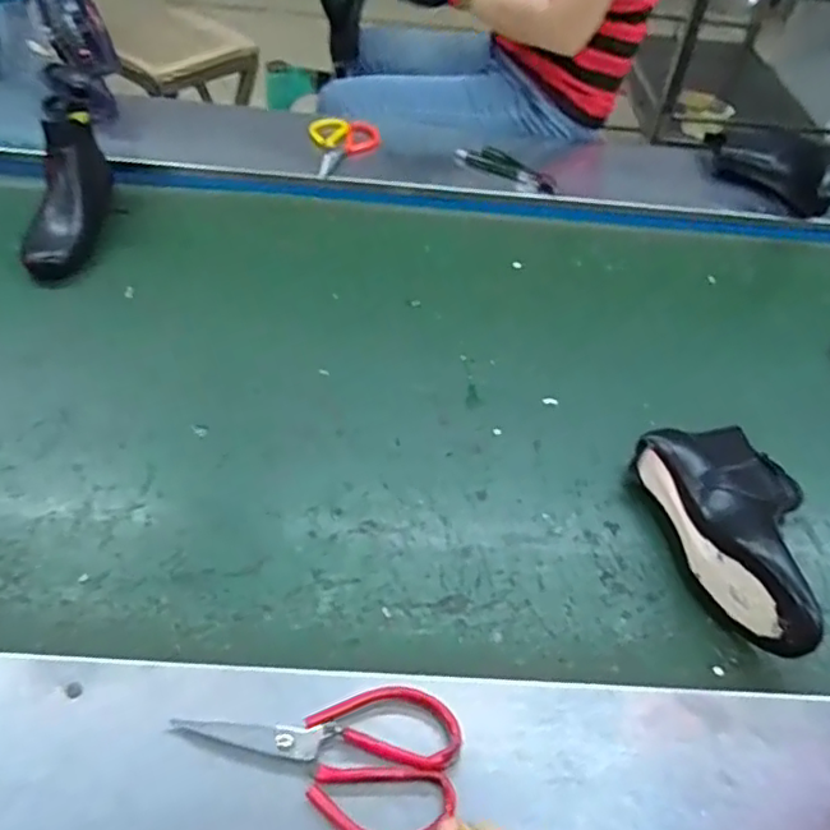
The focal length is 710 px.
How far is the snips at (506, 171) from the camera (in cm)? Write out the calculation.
Edge pixels: (457, 150), (555, 193)
Real span ≈ 17.0 cm
Span in the image = √((555 − 457)² + (193 − 150)²) = 107 px
Depth = focal length × real span / span in the image = 710 × 17.0 / 107 = 112.8 cm
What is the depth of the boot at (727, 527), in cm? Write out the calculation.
Edge pixels: (678, 429), (808, 654)
Real span ≈ 24.6 cm
Span in the image = √((808 − 678)² + (654 − 429)²) = 260 px
Depth = focal length × real span / span in the image = 710 × 24.6 / 260 = 67.2 cm
